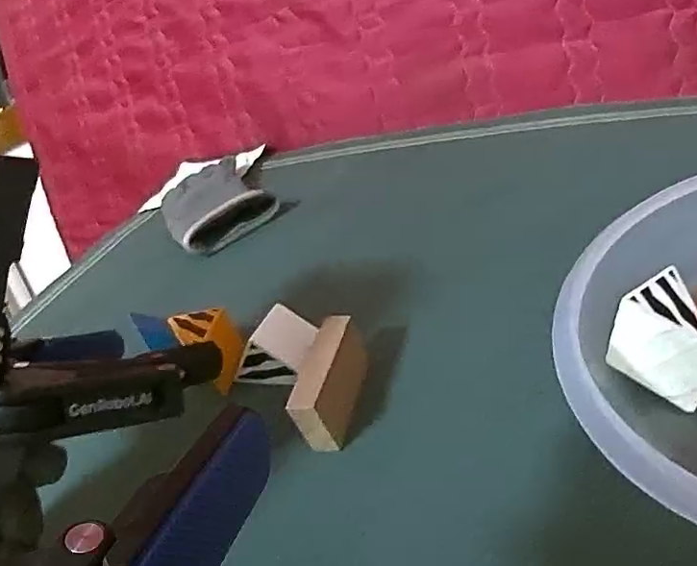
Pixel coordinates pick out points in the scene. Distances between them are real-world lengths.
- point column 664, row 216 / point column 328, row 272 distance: 0.209 m
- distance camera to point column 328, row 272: 0.377 m
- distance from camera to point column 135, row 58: 0.706 m
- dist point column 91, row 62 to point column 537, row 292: 0.736 m
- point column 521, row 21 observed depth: 0.473 m
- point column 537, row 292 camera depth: 0.278 m
